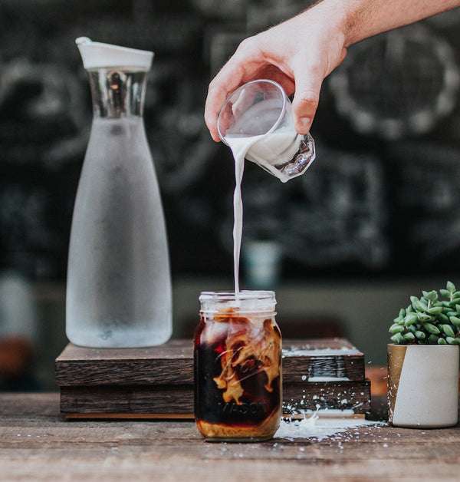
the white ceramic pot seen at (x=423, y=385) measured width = 6.2 cm.
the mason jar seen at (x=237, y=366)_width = 7.3 cm.
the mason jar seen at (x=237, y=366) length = 12.4 cm.
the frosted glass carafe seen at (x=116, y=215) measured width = 9.1 cm.
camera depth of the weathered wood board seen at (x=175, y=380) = 107.3 cm.
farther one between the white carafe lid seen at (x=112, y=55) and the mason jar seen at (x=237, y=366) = The white carafe lid.
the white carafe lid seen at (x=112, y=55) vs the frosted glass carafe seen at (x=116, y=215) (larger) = The frosted glass carafe.
